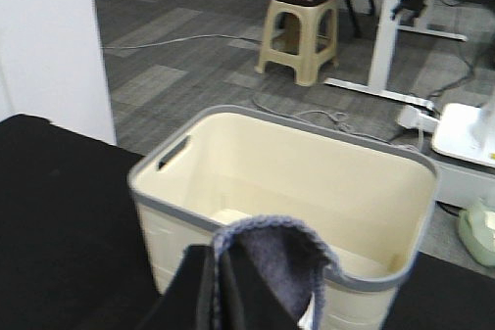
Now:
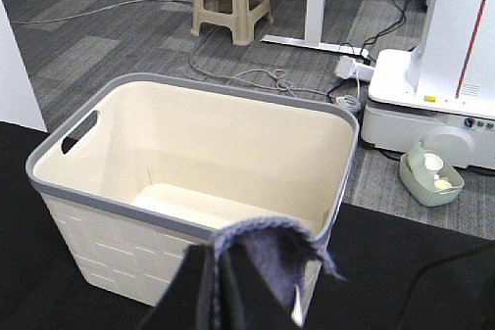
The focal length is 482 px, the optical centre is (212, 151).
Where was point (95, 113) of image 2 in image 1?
[188, 137]
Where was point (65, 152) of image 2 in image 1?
[159, 169]
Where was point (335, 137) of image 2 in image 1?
[416, 184]
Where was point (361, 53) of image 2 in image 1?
[425, 104]
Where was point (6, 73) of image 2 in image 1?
[90, 93]
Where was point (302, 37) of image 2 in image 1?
[365, 83]
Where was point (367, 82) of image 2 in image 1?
[429, 134]
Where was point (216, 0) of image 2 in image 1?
[283, 41]
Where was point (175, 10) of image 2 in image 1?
[242, 47]
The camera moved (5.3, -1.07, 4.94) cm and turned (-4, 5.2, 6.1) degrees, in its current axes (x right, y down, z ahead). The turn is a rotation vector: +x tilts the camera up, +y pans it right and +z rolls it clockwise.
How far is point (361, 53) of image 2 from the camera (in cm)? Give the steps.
In image 1: (425, 104)
Lens distortion: small
With the camera's turn undone = (425, 104) rotated by (4, -5.2, -6.1) degrees = (369, 52)
Shift in x = 369 - 361 = 8 px, too small to triangulate
Depth by eye ~ 242.0 cm
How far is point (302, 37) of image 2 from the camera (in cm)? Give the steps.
In image 1: (365, 83)
Lens distortion: small
With the camera's turn undone = (365, 83) rotated by (4, -5.2, -6.1) degrees = (310, 37)
Shift in x = 310 - 302 = 8 px, too small to triangulate
Depth by eye ~ 261.3 cm
